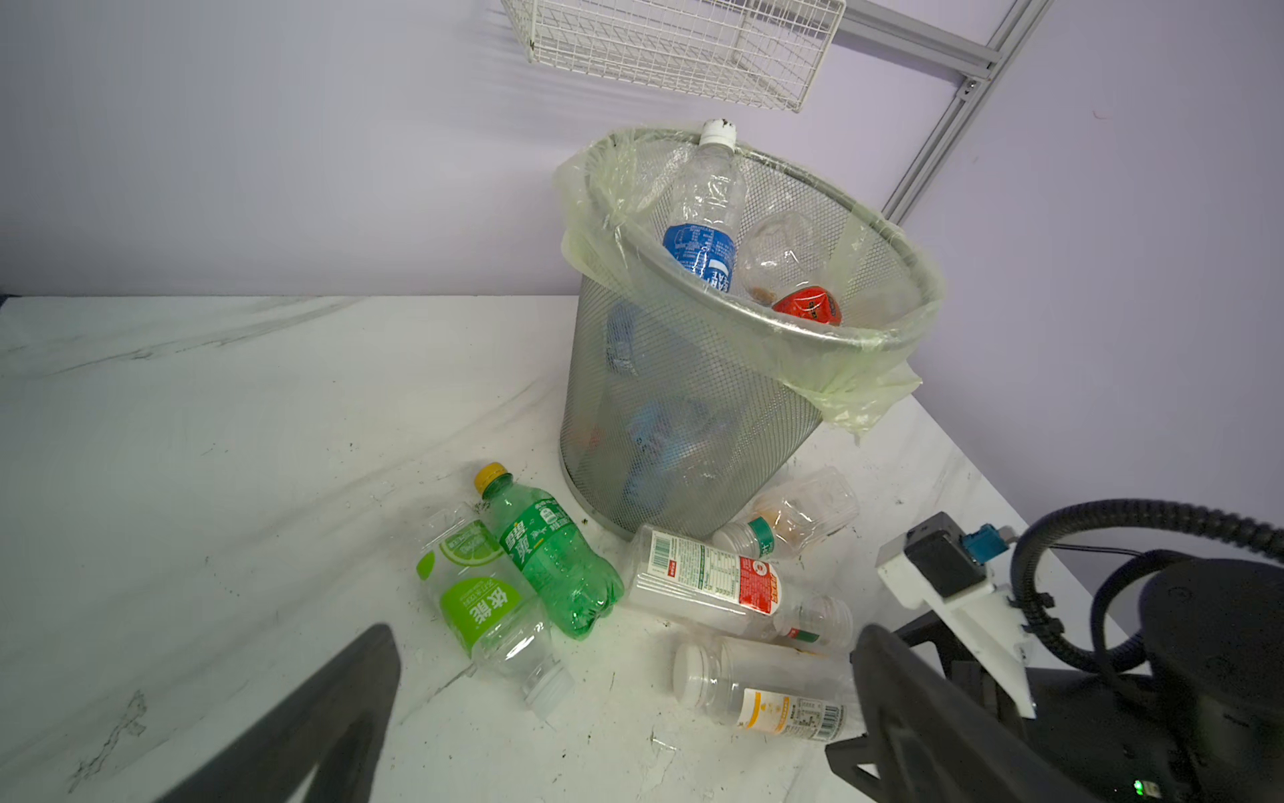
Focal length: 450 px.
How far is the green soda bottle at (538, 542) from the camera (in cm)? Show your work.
Actual span ≈ 15.9 cm
Endpoints: (479, 473), (601, 616)
Span in pixels = sqrt((601 - 479)^2 + (616 - 473)^2) = 188 px
Depth = focal length * actual span / span in pixels = 450 * 15.9 / 188 = 38.1 cm
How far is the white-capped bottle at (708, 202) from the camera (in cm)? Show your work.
Actual span ≈ 7.2 cm
Endpoints: (671, 196), (743, 208)
Span in pixels = sqrt((743 - 671)^2 + (208 - 196)^2) = 73 px
Depth = focal length * actual span / span in pixels = 450 * 7.2 / 73 = 44.4 cm
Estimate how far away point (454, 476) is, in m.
0.447
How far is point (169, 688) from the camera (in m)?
0.297
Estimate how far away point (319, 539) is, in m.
0.378
